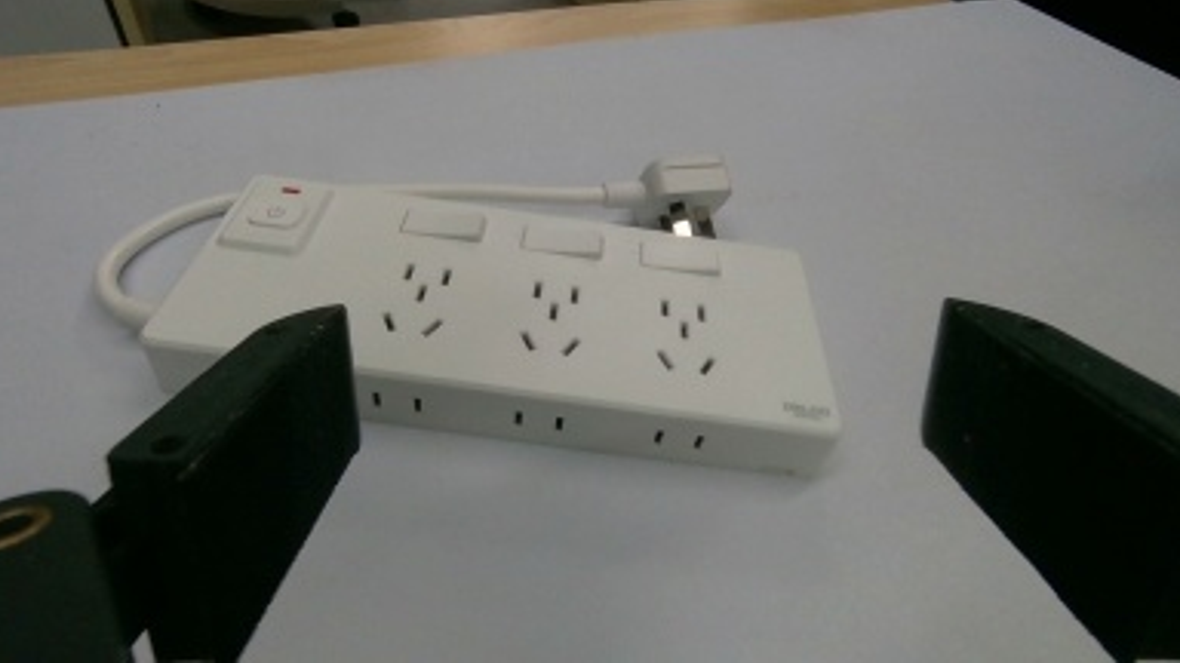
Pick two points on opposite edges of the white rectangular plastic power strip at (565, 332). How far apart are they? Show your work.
Physical size ~ 20.9 cm
Opposite edges: (181, 277), (823, 370)
Size in the image = sqrt((823 - 181)**2 + (370 - 277)**2) = 649 px
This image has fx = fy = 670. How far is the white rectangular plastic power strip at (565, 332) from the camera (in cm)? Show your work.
Depth = focal length * physical size / size in the image = 670 * 20.9 / 649 = 21.6 cm
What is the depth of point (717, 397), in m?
0.20
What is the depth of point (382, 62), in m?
0.42
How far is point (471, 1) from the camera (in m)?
2.00
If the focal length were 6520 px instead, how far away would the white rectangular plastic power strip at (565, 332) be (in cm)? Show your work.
Depth = focal length * physical size / size in the image = 6520 * 20.9 / 649 = 210.0 cm
